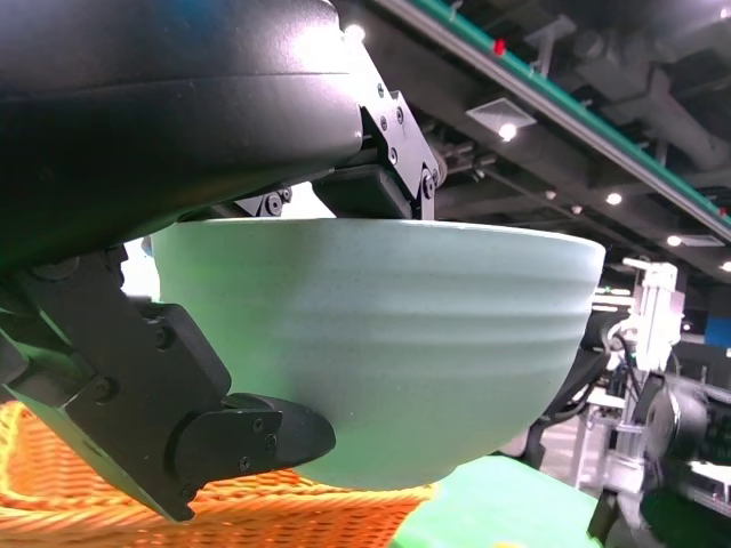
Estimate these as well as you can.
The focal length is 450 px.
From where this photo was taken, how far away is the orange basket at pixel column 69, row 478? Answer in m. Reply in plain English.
Seen from the camera, the orange basket at pixel column 69, row 478 lies at a depth of 0.349 m.
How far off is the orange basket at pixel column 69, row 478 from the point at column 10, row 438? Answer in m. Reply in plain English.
The point at column 10, row 438 and the orange basket at pixel column 69, row 478 sit about 0.098 m from each other.
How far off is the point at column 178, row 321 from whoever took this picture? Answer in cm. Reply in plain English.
Along the camera's viewing axis, the point at column 178, row 321 is 9.8 cm out.
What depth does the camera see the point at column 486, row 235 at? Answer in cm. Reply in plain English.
The point at column 486, row 235 is at a depth of 13.9 cm.
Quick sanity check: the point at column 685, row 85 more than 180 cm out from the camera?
yes
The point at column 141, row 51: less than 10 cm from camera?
yes
